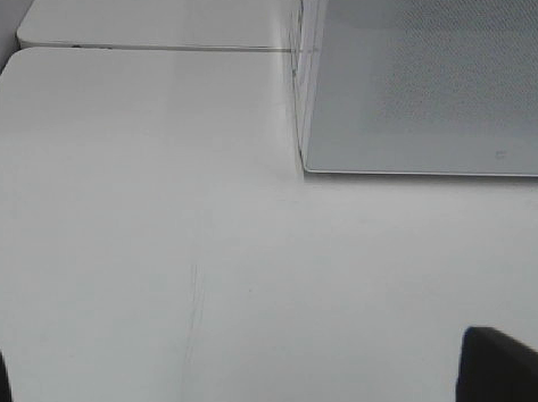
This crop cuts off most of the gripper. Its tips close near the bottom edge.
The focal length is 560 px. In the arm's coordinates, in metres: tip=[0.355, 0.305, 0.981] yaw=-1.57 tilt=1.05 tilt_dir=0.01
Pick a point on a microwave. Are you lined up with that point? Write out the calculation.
Microwave: at (444, 84)
Spot straight below the gripper: below the picture
Offset right in the picture ~ 0.168 m
Offset up in the picture ~ 0.337 m
Picture right, in the arm's axes = (cos(yaw), sin(yaw)) = (cos(-1.57), sin(-1.57)) = (0.001, -1.000)
Picture up, in the arm's axes = (-sin(yaw), cos(yaw)) = (1.000, 0.001)
Move = offset right * picture right + offset up * picture up = 0.168 * (0.001, -1.000) + 0.337 * (1.000, 0.001) = (0.337, -0.168) m
Target = tip + move = (0.355, 0.305) + (0.337, -0.168) = (0.692, 0.137) m
Length of the move = sqrt(0.337**2 + (-0.168)**2) = 0.377 m
Lined up (within 0.02 m)? 0.377 >= 0.02, so no
